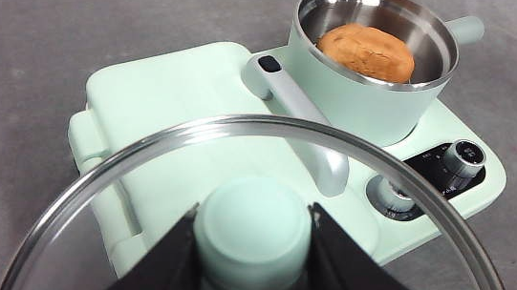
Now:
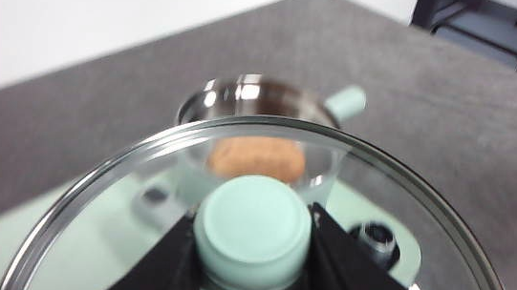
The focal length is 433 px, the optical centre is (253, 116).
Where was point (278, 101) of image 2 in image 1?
[396, 13]
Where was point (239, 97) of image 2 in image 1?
[360, 2]
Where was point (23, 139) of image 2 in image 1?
[148, 11]
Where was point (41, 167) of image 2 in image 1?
[162, 37]
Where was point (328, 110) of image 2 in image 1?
[444, 30]
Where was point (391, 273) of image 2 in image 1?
[471, 190]
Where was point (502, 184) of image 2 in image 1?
out of view
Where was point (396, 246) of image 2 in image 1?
[482, 169]
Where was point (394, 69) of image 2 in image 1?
[514, 16]
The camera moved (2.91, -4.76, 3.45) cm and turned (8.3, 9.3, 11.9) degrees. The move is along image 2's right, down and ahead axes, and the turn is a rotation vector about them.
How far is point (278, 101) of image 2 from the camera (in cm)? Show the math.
Same point in image 1: (396, 13)
Lens distortion: small
Corrected for the turn = (396, 13) rotated by (-8.3, -9.3, -11.9) degrees = (303, 61)
Parallax in y = 61 - 101 = -40 px
Pixels from centre = 61 - 116 = -55 px
Depth = (focal length · move down - pixels from centre · move ahead) / parallax = (433 · (-4.76) - (-55) · 3.45) / (-40) = (-2061.08 - (-189.75)) / (-40) = -1871.33 / (-40) = 46.8 cm
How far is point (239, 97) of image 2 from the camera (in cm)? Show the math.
Same point in image 1: (360, 2)
Lens distortion: small
Corrected for the turn = (360, 2) rotated by (-8.3, -9.3, -11.9) degrees = (268, 57)
Parallax in y = 57 - 97 = -40 px
Pixels from centre = 57 - 116 = -59 px
Depth = (focal length · move down - pixels from centre · move ahead) / parallax = (433 · (-4.76) - (-59) · 3.45) / (-40) = (-2061.08 - (-203.55)) / (-40) = -1857.53 / (-40) = 46.4 cm
